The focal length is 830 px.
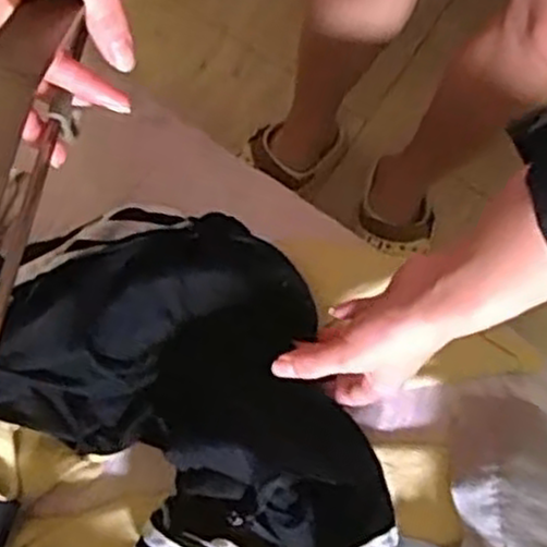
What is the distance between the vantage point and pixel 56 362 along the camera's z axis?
528 millimetres

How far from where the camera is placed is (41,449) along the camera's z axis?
22.20 inches

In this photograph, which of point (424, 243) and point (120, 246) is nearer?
point (120, 246)

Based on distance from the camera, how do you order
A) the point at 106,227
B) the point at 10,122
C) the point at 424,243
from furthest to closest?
the point at 424,243 > the point at 106,227 > the point at 10,122

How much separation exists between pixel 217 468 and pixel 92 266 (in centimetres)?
15.8

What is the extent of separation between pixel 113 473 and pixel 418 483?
214 mm

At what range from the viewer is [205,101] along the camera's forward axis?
1163mm

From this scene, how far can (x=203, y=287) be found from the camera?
22.86 inches

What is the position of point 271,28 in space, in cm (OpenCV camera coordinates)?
(-0.3, -35.9, 121.8)

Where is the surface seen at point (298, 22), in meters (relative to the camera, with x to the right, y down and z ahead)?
(0.036, -0.374, 1.236)

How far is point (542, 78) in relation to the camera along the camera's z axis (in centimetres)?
78.8

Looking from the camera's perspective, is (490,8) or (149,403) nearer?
(149,403)

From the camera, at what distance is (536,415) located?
56.1 cm

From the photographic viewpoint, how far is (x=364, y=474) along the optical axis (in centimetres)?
54.7

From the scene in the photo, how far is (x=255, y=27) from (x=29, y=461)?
82.5 cm

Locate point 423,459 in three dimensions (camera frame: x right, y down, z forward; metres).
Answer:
(0.104, 0.130, 0.593)

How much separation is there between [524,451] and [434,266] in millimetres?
160

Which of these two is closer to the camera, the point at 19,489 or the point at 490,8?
the point at 19,489

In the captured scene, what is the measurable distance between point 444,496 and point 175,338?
212mm

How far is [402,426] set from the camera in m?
0.612

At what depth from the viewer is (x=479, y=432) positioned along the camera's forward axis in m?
0.577

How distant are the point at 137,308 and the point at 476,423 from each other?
0.803ft

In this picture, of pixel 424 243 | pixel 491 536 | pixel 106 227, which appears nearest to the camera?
pixel 491 536
